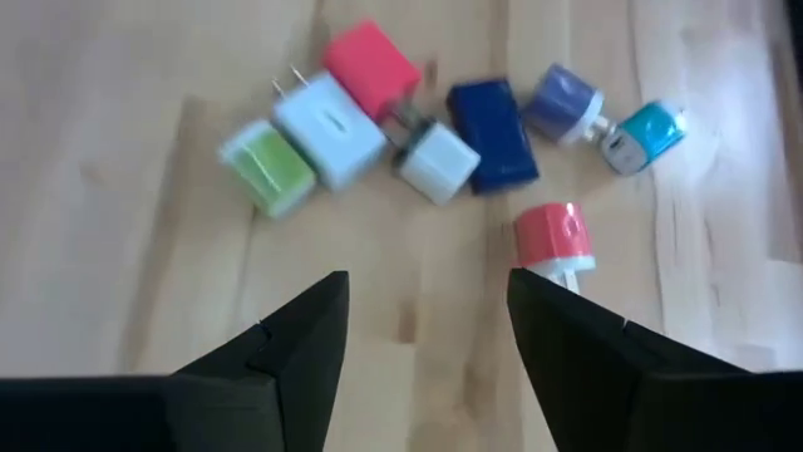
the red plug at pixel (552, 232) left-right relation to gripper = right
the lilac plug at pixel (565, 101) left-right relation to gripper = right
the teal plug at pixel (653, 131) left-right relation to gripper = right
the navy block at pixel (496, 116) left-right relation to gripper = right
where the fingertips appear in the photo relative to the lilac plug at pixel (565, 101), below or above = below
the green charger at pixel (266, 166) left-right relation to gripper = left
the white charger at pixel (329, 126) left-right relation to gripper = left
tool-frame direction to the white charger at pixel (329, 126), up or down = up
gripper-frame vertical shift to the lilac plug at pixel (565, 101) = 4.0 cm up
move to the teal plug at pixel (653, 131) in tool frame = 13.0 cm right; 2.4 cm up; 13.3 cm forward
